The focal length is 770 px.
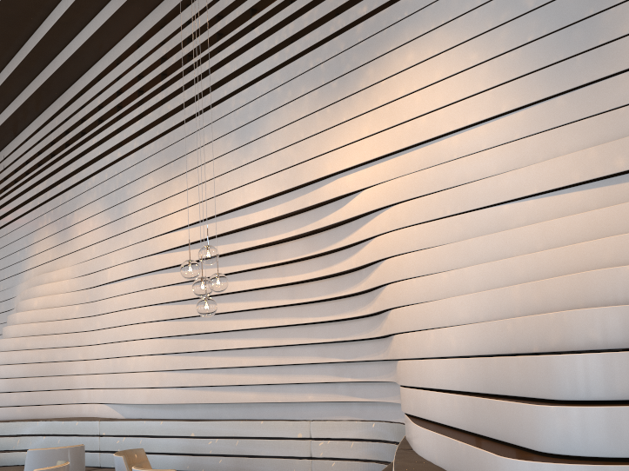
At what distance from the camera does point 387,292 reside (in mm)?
5476

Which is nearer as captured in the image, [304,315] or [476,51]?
[476,51]

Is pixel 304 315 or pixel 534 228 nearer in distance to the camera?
pixel 534 228

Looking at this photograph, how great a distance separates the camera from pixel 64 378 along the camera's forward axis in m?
9.51

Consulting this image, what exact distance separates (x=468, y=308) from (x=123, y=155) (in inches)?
226

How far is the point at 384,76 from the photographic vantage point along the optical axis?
18.2 feet

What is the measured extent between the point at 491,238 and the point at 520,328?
1.06 meters

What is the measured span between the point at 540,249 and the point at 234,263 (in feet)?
11.9

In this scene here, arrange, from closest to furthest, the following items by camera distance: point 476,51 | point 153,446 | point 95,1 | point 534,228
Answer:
point 534,228, point 476,51, point 153,446, point 95,1

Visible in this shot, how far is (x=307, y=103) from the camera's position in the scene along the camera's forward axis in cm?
623

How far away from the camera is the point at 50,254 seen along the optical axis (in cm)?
1073

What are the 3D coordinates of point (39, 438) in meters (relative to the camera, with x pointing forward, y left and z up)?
(9.04, 3.33, -2.46)

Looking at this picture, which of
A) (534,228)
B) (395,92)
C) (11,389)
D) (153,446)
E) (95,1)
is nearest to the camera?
(534,228)

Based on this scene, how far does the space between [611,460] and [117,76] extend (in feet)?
26.8

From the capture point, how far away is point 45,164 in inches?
440

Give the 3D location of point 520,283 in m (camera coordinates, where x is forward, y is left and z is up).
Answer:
(4.21, -1.12, -0.27)

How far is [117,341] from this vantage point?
899 centimetres

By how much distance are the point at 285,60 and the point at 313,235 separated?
4.84 ft

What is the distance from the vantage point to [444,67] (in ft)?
16.7

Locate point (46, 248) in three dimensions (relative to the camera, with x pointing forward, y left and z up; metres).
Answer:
(10.87, 3.84, -0.18)

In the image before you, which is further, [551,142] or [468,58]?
[468,58]

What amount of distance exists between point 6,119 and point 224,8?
5.82m

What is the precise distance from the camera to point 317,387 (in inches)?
278
